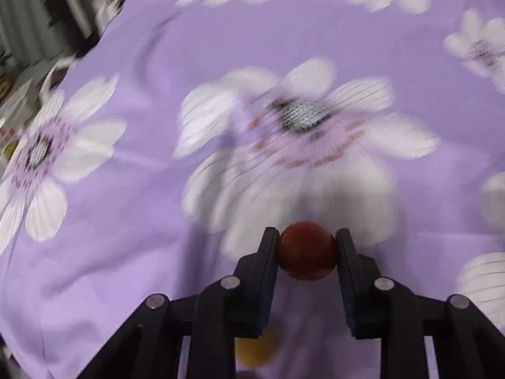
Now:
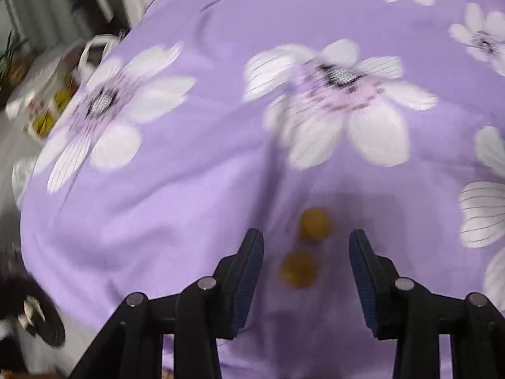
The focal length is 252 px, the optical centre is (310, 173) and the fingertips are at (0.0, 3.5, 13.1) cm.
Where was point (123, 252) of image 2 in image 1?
[57, 343]
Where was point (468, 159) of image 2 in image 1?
[473, 223]
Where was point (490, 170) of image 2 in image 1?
[501, 235]
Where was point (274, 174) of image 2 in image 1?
[202, 268]
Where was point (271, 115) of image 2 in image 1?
[197, 185]
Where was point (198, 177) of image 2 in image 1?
[117, 268]
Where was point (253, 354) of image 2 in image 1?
out of view
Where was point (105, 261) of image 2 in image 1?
[43, 350]
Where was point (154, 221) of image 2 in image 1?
[80, 314]
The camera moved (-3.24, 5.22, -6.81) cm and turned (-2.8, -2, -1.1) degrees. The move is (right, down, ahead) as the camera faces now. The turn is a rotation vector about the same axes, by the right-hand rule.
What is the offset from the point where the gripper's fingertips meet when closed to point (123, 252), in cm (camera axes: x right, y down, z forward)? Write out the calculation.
Match in image 1: (57, 343)
Lens distortion: too large to triangulate
Estimated depth: about 15.4 cm
Right of the camera: about -15.0 cm
Down from the camera: about 6.4 cm
From the fingertips = (right, down, depth) - fingertips = (-15.0, 6.4, 15.4) - (0.0, 3.5, 13.1) = (-15.0, 2.9, 2.3) cm
Would closing now pinch that exact spot? no
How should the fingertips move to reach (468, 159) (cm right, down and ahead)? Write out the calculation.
Match in image 1: (473, 223)
Lens distortion: too large to triangulate
Estimated depth: about 24.9 cm
Right of the camera: about 18.2 cm
Down from the camera: about -1.6 cm
From the fingertips = (right, down, depth) - fingertips = (18.2, -1.6, 24.9) - (0.0, 3.5, 13.1) = (18.2, -5.1, 11.8) cm
Would closing now pinch that exact spot? no
